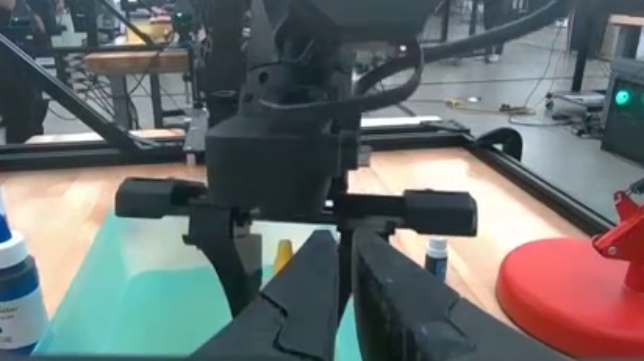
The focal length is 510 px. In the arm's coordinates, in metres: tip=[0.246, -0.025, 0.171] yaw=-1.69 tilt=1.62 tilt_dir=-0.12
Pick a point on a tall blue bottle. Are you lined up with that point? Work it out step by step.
Tall blue bottle: pixel (7, 271)
Spot straight below the gripper: below the picture
Offset right in the picture: about -0.170 m
Offset up in the picture: about 0.150 m
Picture right, in the arm's axes = (cos(yaw), sin(yaw)) = (cos(-1.69), sin(-1.69)) = (-0.119, -0.993)
Picture up, in the arm's axes = (-sin(yaw), cos(yaw)) = (0.993, -0.119)
Move = offset right * picture right + offset up * picture up = -0.170 * (-0.119, -0.993) + 0.150 * (0.993, -0.119) = (0.169, 0.151) m
Target = tip + move = (0.246, -0.025) + (0.169, 0.151) = (0.415, 0.126) m
Length of the move = sqrt(0.169^2 + 0.151^2) = 0.227 m
Lined up (within 0.02 m)? 0.227 >= 0.02, so no
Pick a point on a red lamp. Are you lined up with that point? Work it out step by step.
Red lamp: pixel (591, 293)
Spot straight below the gripper: below the picture
Offset right in the picture: about 0.210 m
Offset up in the picture: about 0.237 m
Picture right, in the arm's axes = (cos(yaw), sin(yaw)) = (cos(-1.69), sin(-1.69)) = (-0.119, -0.993)
Picture up, in the arm's axes = (-sin(yaw), cos(yaw)) = (0.993, -0.119)
Move = offset right * picture right + offset up * picture up = 0.210 * (-0.119, -0.993) + 0.237 * (0.993, -0.119) = (0.210, -0.237) m
Target = tip + move = (0.246, -0.025) + (0.210, -0.237) = (0.456, -0.262) m
Length of the move = sqrt(0.210^2 + (-0.237)^2) = 0.317 m
Lined up (within 0.02 m)? 0.317 >= 0.02, so no
